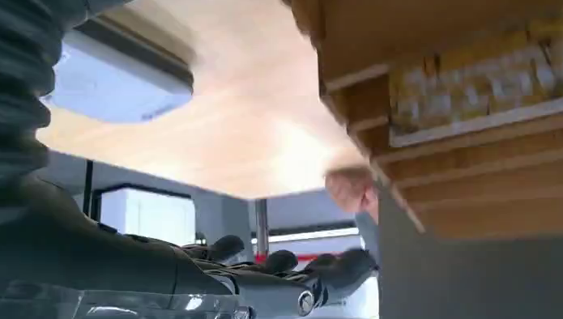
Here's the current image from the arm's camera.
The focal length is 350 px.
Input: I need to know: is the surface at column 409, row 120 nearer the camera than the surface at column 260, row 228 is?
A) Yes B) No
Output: A
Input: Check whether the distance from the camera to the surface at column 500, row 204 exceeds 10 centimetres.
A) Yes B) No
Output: A
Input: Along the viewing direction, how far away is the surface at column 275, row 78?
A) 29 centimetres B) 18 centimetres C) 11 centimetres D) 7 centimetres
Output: A
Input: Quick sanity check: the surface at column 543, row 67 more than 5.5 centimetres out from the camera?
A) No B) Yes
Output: B
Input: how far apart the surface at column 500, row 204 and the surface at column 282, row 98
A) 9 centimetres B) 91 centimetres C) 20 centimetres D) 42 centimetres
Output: C
